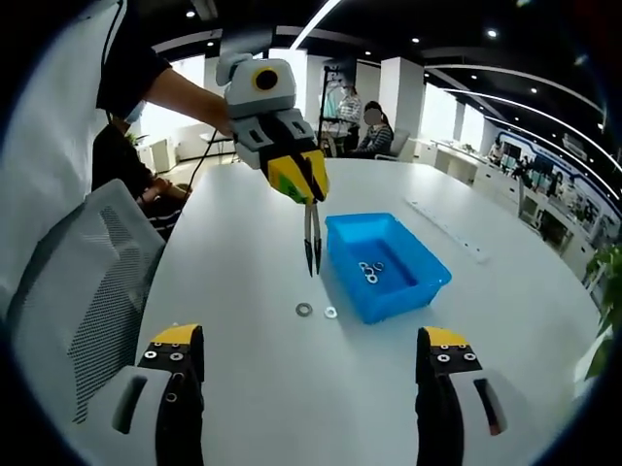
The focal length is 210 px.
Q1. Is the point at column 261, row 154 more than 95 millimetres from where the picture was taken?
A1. Yes.

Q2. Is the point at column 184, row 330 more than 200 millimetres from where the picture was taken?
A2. No.

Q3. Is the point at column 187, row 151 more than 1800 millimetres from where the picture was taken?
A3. Yes.

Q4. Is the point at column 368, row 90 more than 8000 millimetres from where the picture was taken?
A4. No.

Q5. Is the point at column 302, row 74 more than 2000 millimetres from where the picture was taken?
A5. Yes.

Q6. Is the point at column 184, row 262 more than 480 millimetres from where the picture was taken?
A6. No.

